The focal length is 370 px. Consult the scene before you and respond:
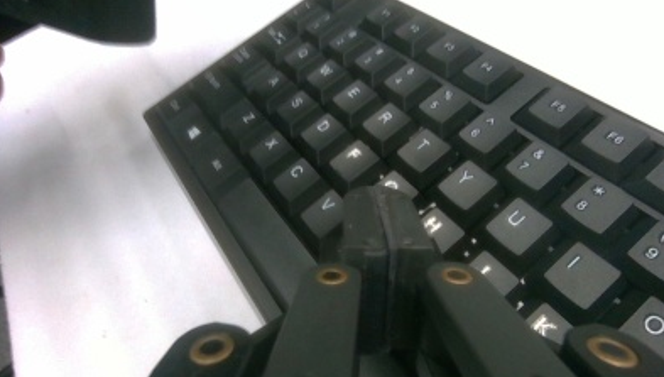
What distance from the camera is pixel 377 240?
7.7cm

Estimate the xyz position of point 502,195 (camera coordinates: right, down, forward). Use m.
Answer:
(0.051, 0.002, 0.109)

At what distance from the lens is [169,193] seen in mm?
167

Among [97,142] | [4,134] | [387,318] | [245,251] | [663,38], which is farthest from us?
[4,134]

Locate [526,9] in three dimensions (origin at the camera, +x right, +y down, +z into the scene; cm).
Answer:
(9.5, -8.8, 17.7)

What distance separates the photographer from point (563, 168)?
106 millimetres

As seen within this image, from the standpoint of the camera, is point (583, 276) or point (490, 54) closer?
point (583, 276)

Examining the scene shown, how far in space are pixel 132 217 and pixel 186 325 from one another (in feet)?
0.200

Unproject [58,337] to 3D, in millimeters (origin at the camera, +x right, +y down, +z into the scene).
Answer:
(-105, 57, 142)

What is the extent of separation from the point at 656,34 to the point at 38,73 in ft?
1.139

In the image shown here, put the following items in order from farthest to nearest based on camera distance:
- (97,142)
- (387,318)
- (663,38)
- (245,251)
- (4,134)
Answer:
(4,134) > (97,142) > (663,38) > (245,251) > (387,318)

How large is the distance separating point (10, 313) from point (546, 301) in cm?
19.8

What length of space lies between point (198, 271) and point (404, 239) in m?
0.097

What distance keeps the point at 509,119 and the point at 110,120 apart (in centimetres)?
20.0

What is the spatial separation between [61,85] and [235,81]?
142mm

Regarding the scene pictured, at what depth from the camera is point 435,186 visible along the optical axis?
11.5 cm

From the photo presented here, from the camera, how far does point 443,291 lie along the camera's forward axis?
63 mm

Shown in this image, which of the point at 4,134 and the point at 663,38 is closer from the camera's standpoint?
the point at 663,38

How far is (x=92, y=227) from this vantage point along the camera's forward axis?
0.548 ft

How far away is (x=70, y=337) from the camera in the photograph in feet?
0.462

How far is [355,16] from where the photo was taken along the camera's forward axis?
173 mm

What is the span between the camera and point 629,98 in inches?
5.46

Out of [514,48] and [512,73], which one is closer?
[512,73]
